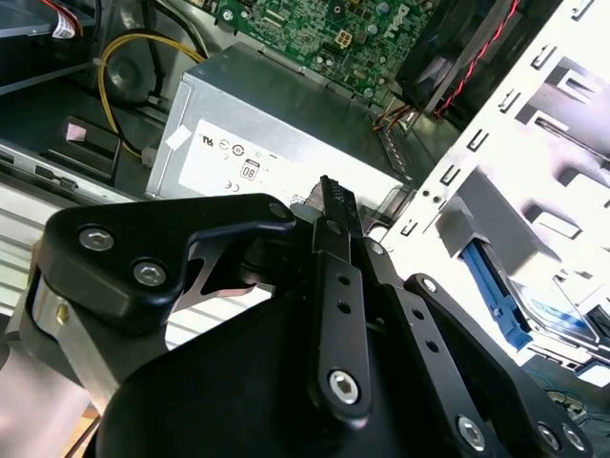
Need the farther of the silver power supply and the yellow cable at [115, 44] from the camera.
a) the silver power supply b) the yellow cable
b) the yellow cable
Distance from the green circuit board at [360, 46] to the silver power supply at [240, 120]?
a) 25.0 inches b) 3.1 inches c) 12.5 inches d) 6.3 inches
d) 6.3 inches
